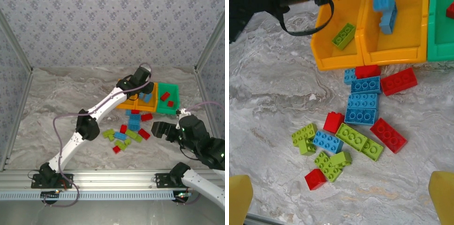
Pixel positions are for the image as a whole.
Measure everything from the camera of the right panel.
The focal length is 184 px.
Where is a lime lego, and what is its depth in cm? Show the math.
Pixel: (343, 36)
Opposite edges: (336, 45), (354, 26)
Size in pixels = √((354 - 336)² + (45 - 26)²) = 26 px
Real size ≈ 6.5 cm
Depth = focal length × real size / size in pixels = 184 × 6.5 / 26 = 46.0 cm
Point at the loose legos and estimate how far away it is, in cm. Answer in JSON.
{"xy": [359, 117], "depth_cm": 37.5}
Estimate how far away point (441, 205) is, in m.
0.085
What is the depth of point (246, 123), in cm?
56.3
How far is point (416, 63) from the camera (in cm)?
36.9
